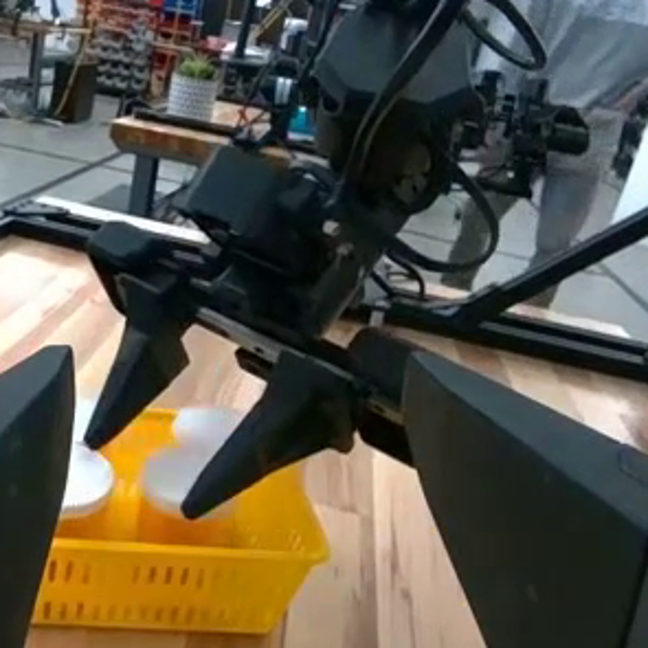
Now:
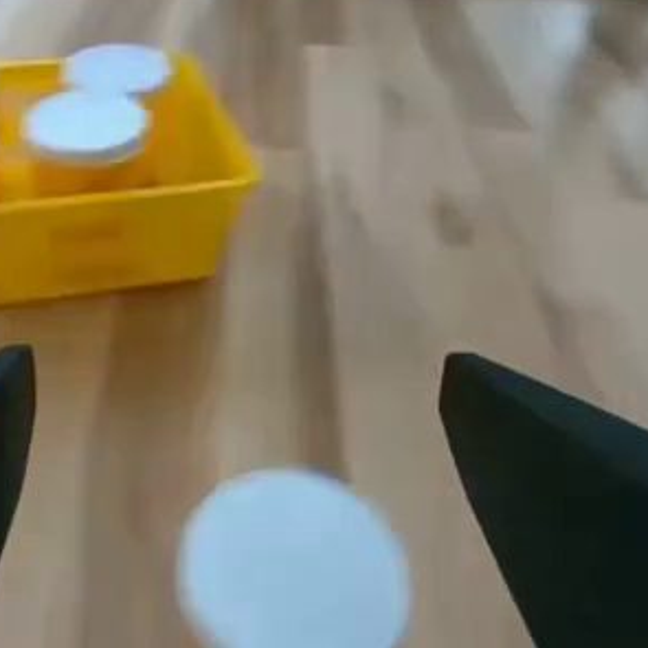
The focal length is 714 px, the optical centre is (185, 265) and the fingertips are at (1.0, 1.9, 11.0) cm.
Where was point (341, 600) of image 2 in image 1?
out of view
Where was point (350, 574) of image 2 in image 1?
out of view
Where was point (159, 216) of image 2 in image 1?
[236, 573]
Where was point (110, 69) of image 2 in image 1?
[212, 429]
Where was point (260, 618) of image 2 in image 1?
out of view
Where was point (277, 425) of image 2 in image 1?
out of view
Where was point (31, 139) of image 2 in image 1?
[145, 487]
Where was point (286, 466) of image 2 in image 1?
out of view
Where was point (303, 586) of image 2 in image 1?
out of view
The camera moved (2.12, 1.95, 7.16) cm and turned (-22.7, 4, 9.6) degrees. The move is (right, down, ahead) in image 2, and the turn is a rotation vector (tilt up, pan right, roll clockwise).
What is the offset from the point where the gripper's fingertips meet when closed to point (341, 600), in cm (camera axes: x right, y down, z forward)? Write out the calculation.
Match in image 1: out of view, so can't triangulate
Estimated depth ≈ 14.3 cm
Right of the camera = (x - centre x) * depth / focal length = (341 - 185) * 14.3 / 714 = 3.1 cm
Down from the camera = (y - centre y) * depth / focal length = (600 - 265) * 14.3 / 714 = 6.7 cm
Offset = (right, down, depth) - fingertips = (3.1, 6.7, 14.3) - (1.0, 1.9, 11.0) = (2.1, 4.8, 3.3) cm
Between the fingers? no
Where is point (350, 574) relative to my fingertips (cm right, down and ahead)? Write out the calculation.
Match in image 1: out of view, so can't triangulate
Estimated depth ≈ 14.8 cm
Right of the camera = (x - centre x) * depth / focal length = (350 - 185) * 14.8 / 714 = 3.4 cm
Down from the camera = (y - centre y) * depth / focal length = (574 - 265) * 14.8 / 714 = 6.4 cm
Offset = (right, down, depth) - fingertips = (3.4, 6.4, 14.8) - (1.0, 1.9, 11.0) = (2.4, 4.5, 3.8) cm
Between the fingers? no
